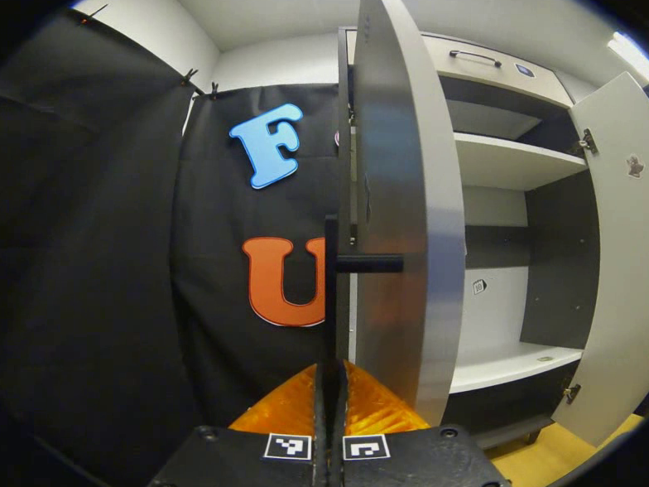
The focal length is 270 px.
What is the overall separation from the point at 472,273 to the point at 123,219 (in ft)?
2.842

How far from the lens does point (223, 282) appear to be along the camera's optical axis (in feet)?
2.286

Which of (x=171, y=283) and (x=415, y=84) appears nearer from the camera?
(x=415, y=84)

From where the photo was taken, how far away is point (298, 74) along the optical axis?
834 mm

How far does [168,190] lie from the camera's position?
659 mm

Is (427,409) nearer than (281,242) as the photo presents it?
Yes

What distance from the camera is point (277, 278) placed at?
0.710 metres

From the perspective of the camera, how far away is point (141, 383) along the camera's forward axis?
0.451 metres

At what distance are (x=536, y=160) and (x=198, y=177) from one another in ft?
2.827

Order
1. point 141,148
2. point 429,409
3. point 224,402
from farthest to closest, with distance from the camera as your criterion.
1. point 224,402
2. point 141,148
3. point 429,409

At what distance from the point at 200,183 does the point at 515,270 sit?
93.7 cm

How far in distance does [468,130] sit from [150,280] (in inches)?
35.59

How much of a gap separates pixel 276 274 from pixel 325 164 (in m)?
0.386

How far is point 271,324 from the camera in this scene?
687 mm

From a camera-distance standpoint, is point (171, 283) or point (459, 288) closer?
point (459, 288)

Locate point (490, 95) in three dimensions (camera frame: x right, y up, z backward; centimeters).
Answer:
(31.0, 32.5, -35.5)

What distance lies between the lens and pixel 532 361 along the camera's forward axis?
343 mm

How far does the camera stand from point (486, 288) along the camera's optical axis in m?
0.569

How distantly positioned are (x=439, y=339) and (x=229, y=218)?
728 mm

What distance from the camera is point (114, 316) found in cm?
44.1

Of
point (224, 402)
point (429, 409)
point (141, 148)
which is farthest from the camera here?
point (224, 402)

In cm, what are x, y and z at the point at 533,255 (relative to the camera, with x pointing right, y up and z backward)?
(54.6, -3.2, -53.6)

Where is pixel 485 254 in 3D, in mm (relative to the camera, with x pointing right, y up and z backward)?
(399, -29, -571)
